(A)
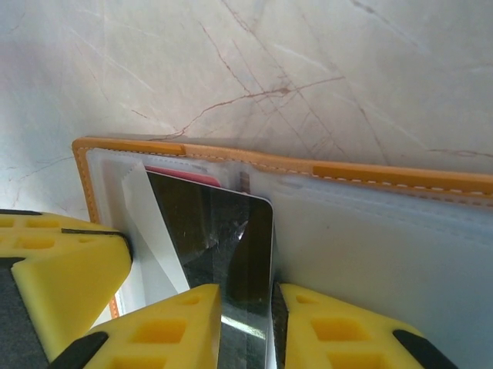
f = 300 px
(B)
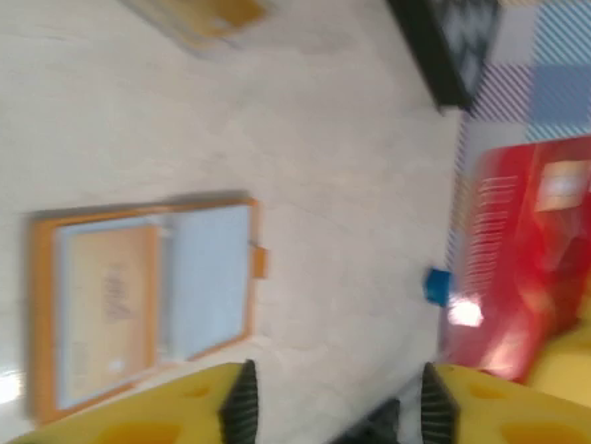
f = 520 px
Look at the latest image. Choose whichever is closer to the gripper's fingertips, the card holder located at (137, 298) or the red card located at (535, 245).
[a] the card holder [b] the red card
[b] the red card
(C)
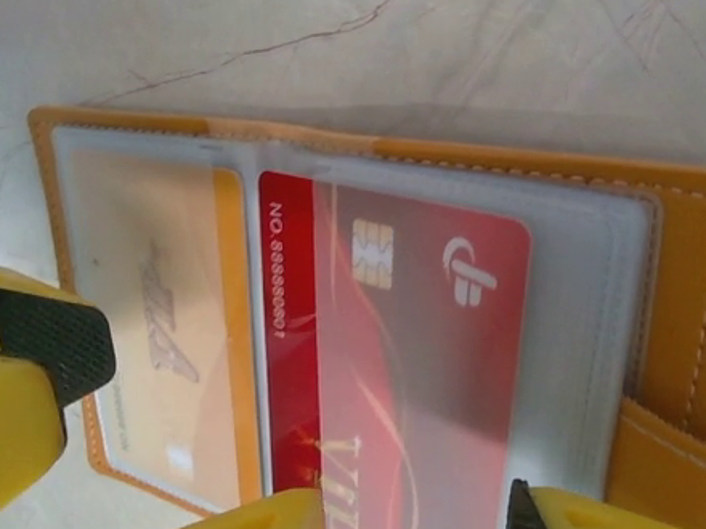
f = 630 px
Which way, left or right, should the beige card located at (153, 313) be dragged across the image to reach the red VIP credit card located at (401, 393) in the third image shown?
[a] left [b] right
[b] right
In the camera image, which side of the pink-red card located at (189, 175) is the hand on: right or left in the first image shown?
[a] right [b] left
[a] right
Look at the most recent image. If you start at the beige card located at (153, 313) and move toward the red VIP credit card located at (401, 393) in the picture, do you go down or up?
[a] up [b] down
[b] down
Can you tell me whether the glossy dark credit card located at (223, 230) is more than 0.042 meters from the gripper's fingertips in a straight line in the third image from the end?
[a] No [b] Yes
[a] No
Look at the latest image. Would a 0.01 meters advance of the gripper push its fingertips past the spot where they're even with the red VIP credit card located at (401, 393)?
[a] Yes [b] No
[b] No
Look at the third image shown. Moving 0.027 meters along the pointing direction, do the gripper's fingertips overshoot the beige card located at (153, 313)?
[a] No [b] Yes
[a] No
